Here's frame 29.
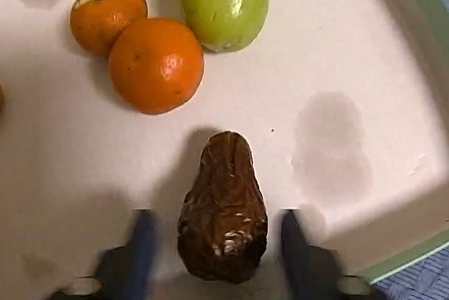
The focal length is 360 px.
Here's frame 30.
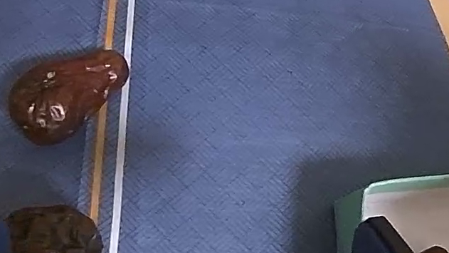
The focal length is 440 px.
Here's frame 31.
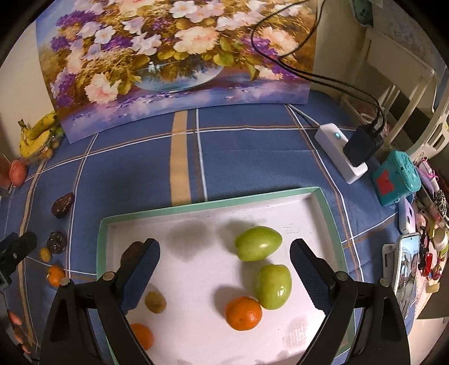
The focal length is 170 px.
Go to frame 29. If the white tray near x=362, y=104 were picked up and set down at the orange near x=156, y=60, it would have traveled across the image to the left.
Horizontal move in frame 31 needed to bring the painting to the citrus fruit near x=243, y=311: right.
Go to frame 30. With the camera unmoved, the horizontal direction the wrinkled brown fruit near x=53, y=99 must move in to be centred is right.
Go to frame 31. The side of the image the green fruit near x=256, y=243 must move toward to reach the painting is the left.
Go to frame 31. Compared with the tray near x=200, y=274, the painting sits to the left in the photo.
